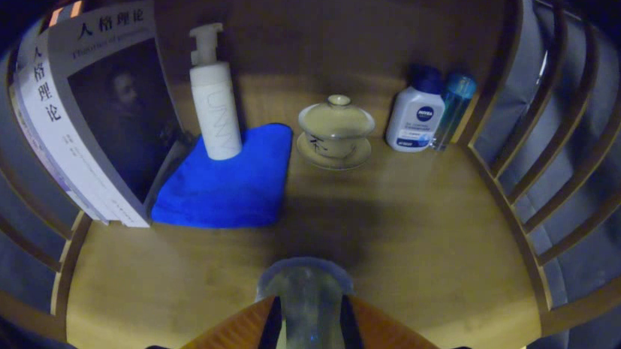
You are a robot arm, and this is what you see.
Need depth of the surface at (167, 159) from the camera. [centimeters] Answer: 26.3
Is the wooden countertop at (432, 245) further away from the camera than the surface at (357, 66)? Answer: no
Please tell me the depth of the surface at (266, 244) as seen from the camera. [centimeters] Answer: 19.4
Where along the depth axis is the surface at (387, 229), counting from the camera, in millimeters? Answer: 208
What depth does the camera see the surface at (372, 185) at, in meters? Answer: 0.251
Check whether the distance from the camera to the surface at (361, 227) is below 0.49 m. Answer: yes
